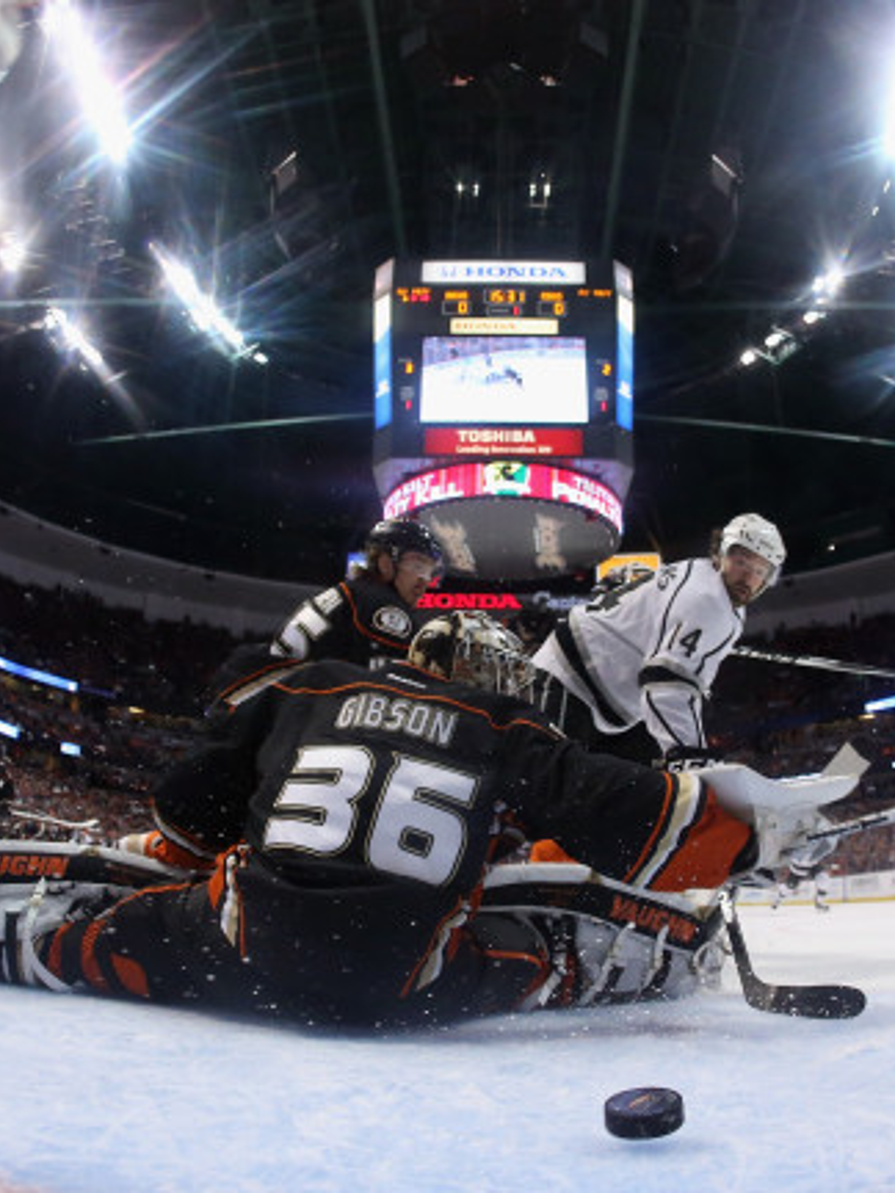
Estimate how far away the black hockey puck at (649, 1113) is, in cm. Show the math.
Endpoints: (602, 1116), (685, 1110)
True size ≈ 9.4 cm
Size in pixels = √((685 − 602)² + (1116 − 1110)²) = 83 px
Focal length ≈ 1130 px
Distance = focal length × true size / size in pixels = 1130 × 9.4 / 83 = 128.0 cm
